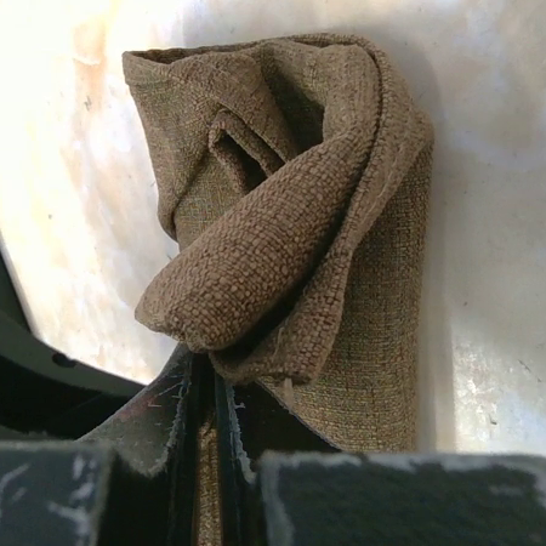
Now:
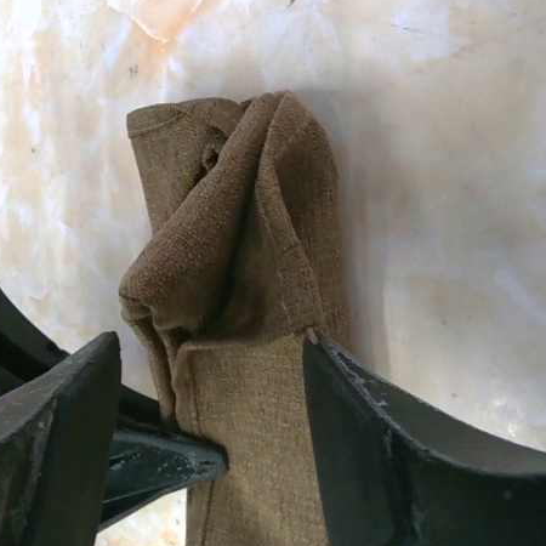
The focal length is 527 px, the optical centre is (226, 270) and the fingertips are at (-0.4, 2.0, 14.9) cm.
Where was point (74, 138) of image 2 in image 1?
[71, 190]
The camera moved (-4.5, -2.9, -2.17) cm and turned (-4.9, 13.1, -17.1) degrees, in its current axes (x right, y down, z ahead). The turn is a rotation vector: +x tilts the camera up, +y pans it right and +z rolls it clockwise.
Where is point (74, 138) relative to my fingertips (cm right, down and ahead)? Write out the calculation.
Match in image 1: (71, 190)
Lens distortion: small
With the camera's turn undone = (71, 190) rotated by (4.9, -13.1, 17.1) degrees = (-32, 67)
Shift in x = -32 - 74 = -106 px
Pixels from centre = -32 - 226 = -258 px
Depth = (focal length * move right - pixels from centre * move ahead) / shift = (527 * (-4.5) - (-258) * (-2.17)) / (-106) = (-2371.5 - 559.86) / (-106) = -2931.36 / (-106) = 27.7 cm
Right of the camera = (x - centre x) * depth / focal length = (74 - 226) * 27.7 / 527 = -8.0 cm
Down from the camera = (y - centre y) * depth / focal length = (138 - 270) * 27.7 / 527 = -6.9 cm
From the fingertips = (right, down, depth) - fingertips = (-8.0, -6.9, 27.7) - (-0.4, 2.0, 14.9) = (-7.6, -8.9, 12.8) cm
If I closed now, would that point be between the fingertips? no
